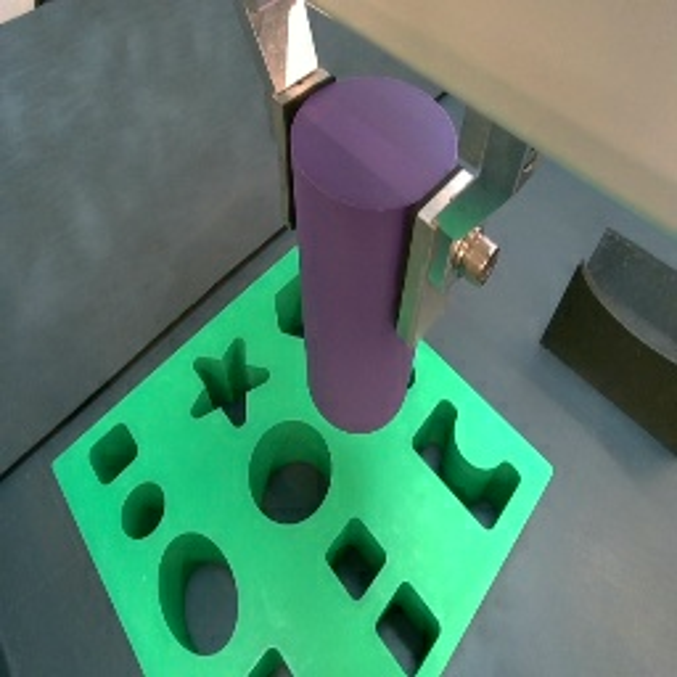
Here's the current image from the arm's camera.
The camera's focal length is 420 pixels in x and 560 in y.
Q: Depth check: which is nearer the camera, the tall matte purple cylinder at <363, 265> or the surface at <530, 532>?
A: the tall matte purple cylinder at <363, 265>
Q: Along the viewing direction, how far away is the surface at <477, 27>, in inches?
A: 2.5in
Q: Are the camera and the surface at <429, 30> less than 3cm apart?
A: nope
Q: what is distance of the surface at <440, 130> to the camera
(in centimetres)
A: 12.2cm
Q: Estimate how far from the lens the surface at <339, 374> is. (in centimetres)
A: 15.5cm
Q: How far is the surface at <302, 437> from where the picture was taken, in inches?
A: 11.3in
